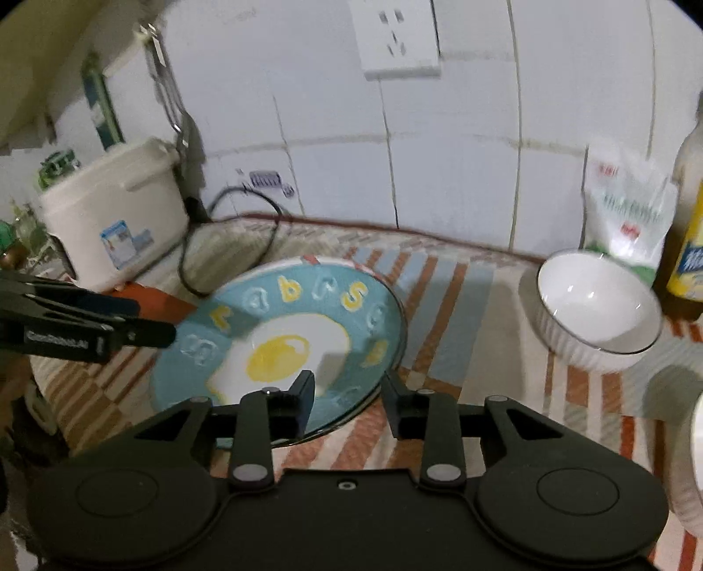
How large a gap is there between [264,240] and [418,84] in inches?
11.98

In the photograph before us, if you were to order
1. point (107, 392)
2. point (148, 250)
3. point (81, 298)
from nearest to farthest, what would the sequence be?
point (81, 298)
point (107, 392)
point (148, 250)

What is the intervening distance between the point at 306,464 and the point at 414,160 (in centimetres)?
33.7

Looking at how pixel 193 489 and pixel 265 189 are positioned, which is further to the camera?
pixel 265 189

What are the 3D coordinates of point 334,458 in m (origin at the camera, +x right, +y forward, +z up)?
(-0.009, 0.213, -0.108)

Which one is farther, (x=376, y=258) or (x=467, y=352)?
(x=376, y=258)

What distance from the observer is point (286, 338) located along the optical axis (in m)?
0.28

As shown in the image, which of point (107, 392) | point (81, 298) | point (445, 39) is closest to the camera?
point (81, 298)

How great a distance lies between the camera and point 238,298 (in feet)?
1.04

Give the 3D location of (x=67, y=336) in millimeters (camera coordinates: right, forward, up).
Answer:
(-139, 118, -15)

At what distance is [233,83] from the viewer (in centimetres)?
38.0

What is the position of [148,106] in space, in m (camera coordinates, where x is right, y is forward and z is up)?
(-0.394, 0.474, 0.396)

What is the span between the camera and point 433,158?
343 millimetres

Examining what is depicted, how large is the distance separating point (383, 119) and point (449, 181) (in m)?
0.11

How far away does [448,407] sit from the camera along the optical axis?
0.283 ft

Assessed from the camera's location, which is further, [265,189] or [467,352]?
[265,189]

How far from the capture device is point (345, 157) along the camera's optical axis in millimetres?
396

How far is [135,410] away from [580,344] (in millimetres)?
393

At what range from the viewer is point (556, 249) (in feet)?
1.09

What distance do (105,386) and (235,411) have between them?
1.120ft

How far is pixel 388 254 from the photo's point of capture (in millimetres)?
384

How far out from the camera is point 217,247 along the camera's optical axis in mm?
487

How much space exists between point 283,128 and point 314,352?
32.5 centimetres
